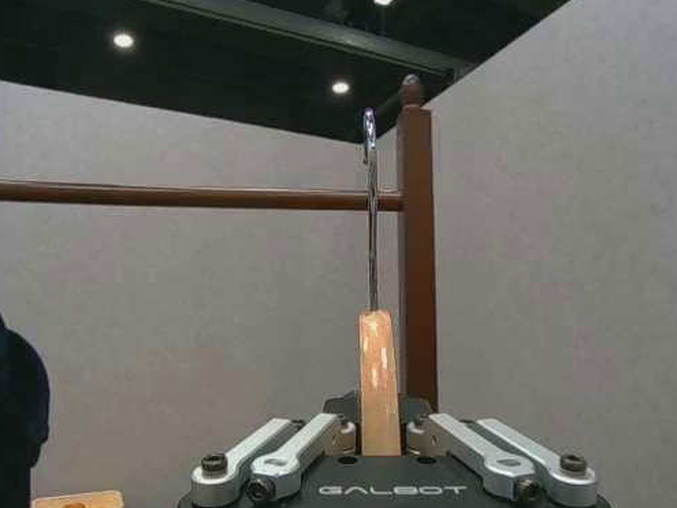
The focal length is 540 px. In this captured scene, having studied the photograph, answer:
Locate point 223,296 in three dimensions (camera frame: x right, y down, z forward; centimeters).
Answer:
(-31.5, 11.8, 148.4)

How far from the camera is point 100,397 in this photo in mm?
1355

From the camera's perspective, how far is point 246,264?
1498 millimetres

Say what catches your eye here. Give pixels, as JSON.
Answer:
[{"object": "hanger", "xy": [380, 379]}]

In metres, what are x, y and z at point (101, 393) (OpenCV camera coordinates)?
(-0.604, 0.358, 1.358)

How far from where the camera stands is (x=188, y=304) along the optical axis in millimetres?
1463

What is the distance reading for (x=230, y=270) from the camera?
1.498 metres

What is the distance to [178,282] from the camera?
57.70 inches

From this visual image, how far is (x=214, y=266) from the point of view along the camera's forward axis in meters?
1.496

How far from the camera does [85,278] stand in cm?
138.8

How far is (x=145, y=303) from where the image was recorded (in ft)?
4.702

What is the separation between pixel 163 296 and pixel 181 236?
0.172 metres
